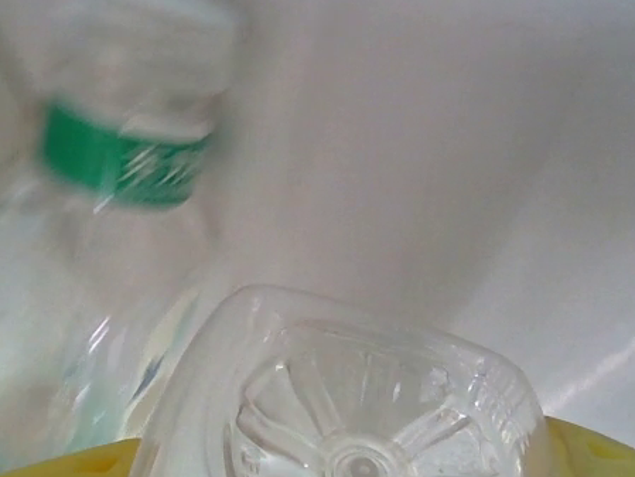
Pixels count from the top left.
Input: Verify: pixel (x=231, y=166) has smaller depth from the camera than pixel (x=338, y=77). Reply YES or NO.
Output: NO
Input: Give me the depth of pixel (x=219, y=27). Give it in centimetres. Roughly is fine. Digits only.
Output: 13
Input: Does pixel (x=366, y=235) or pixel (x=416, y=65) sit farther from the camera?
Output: pixel (x=366, y=235)
